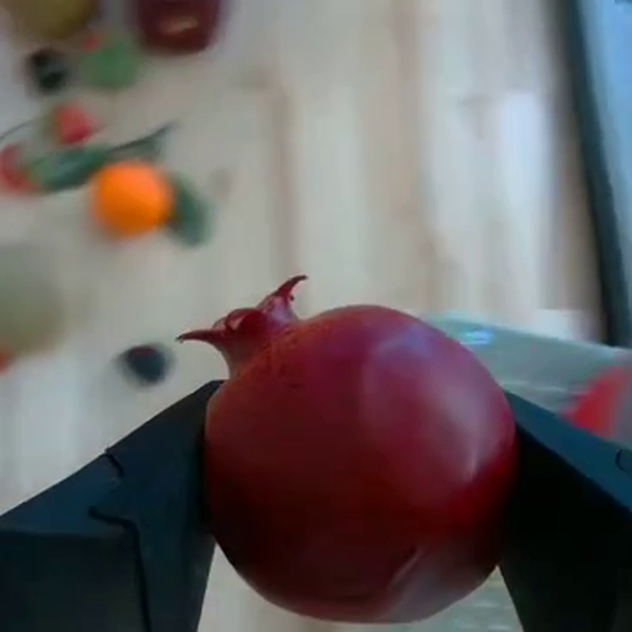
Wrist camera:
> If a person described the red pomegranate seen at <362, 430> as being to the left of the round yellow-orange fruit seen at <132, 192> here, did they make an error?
yes
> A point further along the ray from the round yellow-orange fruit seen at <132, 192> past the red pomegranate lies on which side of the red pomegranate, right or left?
right
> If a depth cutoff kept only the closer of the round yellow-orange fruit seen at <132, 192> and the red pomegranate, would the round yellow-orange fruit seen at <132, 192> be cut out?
yes
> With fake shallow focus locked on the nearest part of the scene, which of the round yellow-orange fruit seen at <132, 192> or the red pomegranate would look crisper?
the red pomegranate
